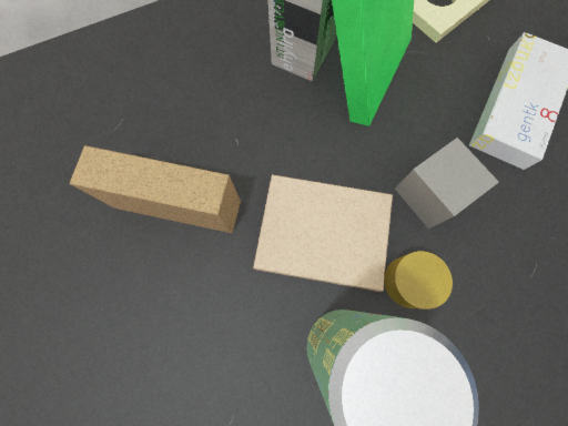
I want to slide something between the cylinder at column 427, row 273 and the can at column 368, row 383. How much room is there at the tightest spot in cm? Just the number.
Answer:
2.5
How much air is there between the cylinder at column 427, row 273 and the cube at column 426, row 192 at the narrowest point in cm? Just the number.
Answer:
2.6
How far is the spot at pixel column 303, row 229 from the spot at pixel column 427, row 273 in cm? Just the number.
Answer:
9.2
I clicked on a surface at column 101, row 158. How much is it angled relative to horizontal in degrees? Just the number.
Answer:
0
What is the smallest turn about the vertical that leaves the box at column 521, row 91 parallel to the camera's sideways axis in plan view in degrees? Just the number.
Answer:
62
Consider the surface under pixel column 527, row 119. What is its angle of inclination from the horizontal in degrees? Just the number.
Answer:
0
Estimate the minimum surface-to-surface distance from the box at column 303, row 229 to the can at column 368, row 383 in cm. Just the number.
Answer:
1.7
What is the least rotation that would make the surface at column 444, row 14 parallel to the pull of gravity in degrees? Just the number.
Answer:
90
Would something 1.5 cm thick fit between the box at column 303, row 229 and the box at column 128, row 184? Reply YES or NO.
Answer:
YES.
